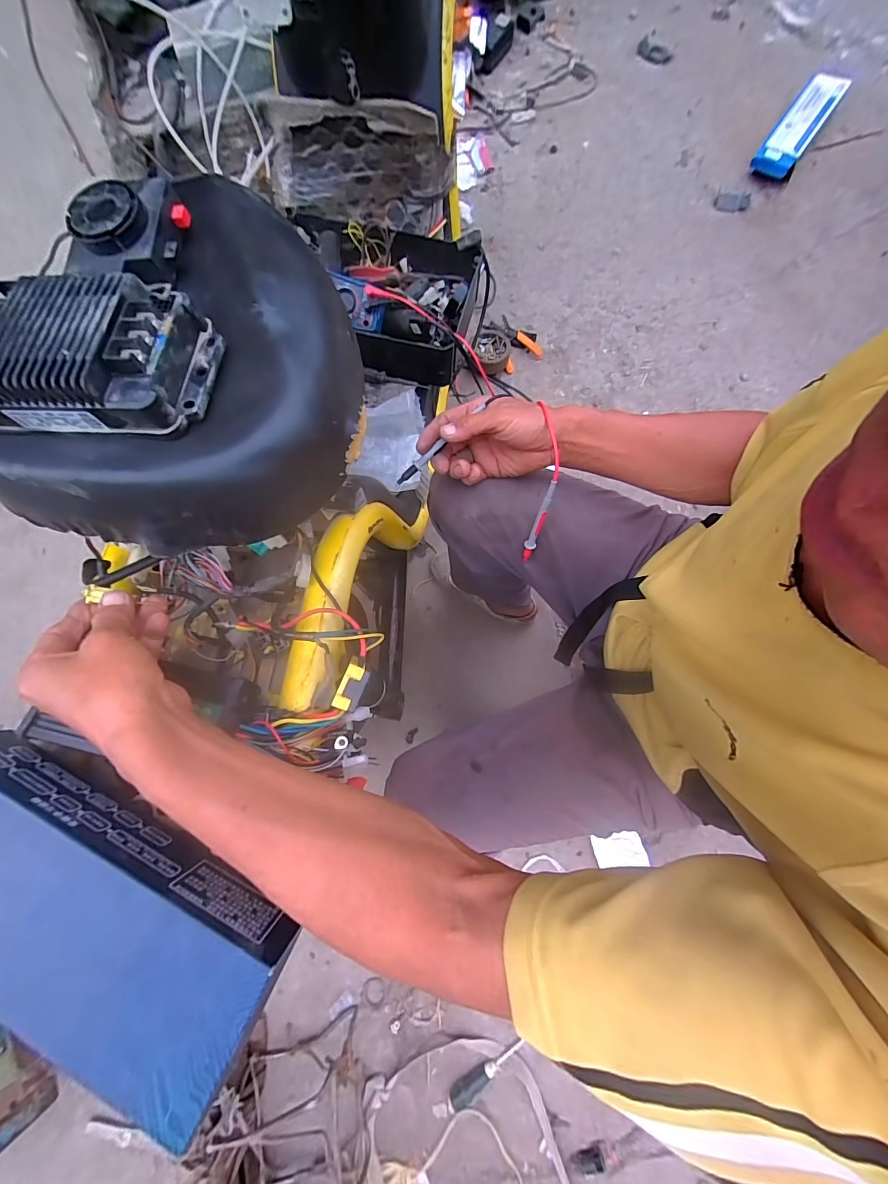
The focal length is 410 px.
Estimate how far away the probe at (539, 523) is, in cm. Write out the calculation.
Edges: (557, 479), (523, 561)
Real size ≈ 10.4 cm
Size in pixels = √((557 − 523)² + (561 − 479)²) = 89 px
Depth = focal length × real size / size in pixels = 410 × 10.4 / 89 = 47.9 cm
